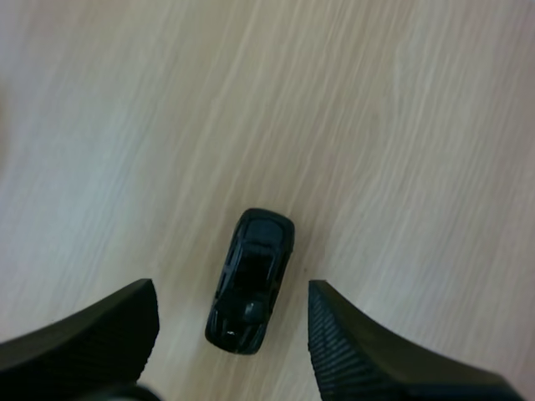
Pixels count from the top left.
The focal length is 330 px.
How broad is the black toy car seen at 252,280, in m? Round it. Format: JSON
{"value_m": 0.03}

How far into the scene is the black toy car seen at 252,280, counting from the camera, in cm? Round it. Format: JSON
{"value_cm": 14}

